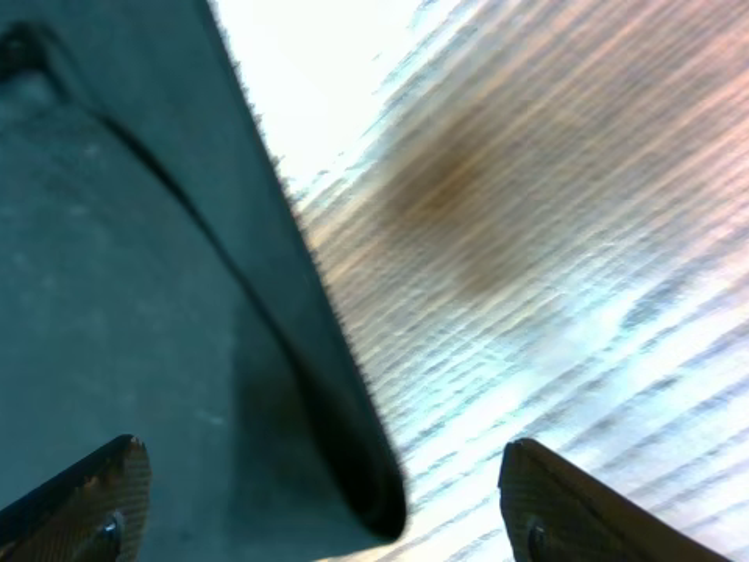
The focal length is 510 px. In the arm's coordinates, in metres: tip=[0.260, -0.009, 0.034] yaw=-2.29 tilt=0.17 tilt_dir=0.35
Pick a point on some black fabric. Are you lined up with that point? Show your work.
Black fabric: pixel (80, 303)
Spot straight below the gripper: (348, 354)
Offset right in the picture: about -0.078 m
Offset up in the picture: about 0.009 m
Picture right, in the arm's axes = (cos(yaw), sin(yaw)) = (cos(-2.29), sin(-2.29)) = (-0.659, -0.752)
Picture up, in the arm's axes = (-sin(yaw), cos(yaw)) = (0.752, -0.659)
Move = offset right * picture right + offset up * picture up = -0.078 * (-0.659, -0.752) + 0.009 * (0.752, -0.659) = (0.058, 0.053) m
Goal = tip + move = (0.260, -0.009) + (0.058, 0.053) = (0.318, 0.044) m
Distance to move = sqrt(0.058^2 + 0.053^2) = 0.079 m
Lined up (within 0.02 m)? 0.079 >= 0.02, so no
